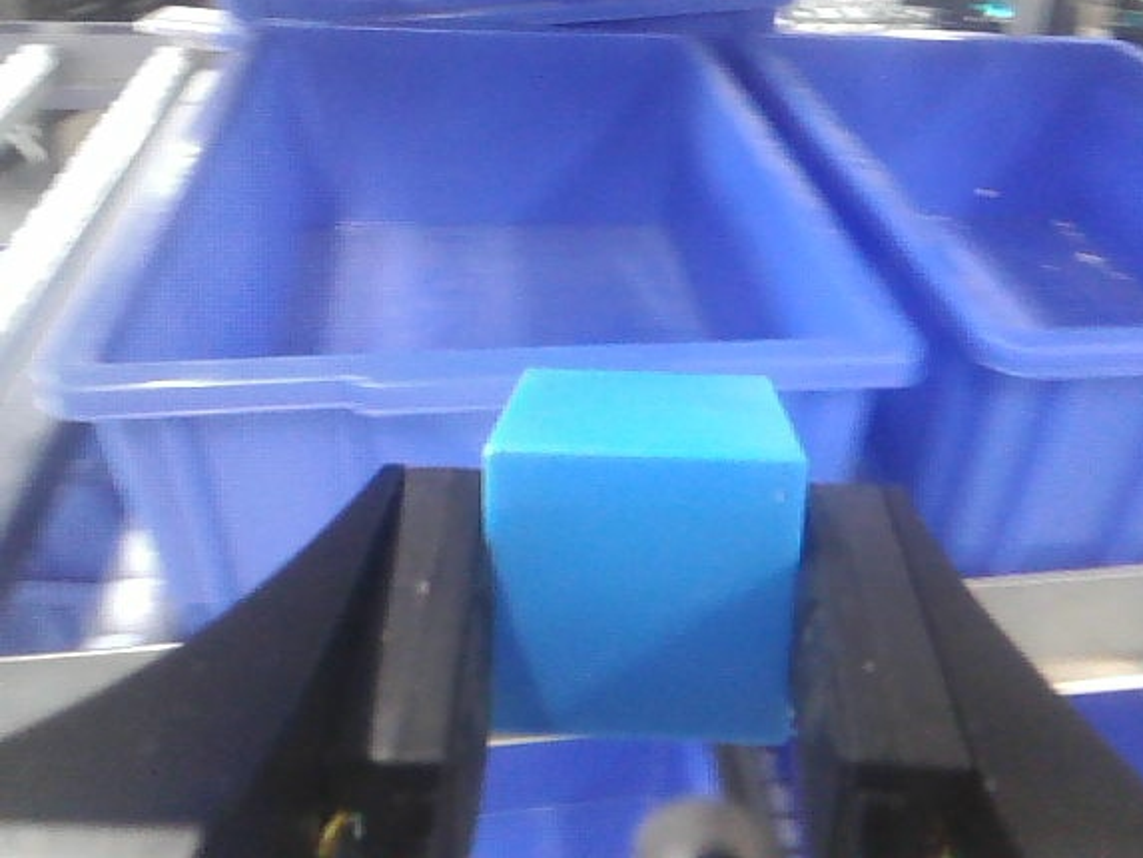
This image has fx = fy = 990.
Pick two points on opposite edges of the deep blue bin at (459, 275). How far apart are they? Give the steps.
Real span ≈ 37.0 cm
Edge pixels: (49, 365), (816, 197)
Span in pixels = √((816 - 49)² + (365 - 197)²) = 785 px
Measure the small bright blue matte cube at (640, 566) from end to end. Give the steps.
Real span ≈ 4.3 cm
Edge pixels: (632, 734), (650, 374)
Span in pixels = √((650 - 632)² + (734 - 374)²) = 360 px
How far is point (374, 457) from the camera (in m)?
0.406
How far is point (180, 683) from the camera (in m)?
0.073
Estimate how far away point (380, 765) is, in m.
0.079
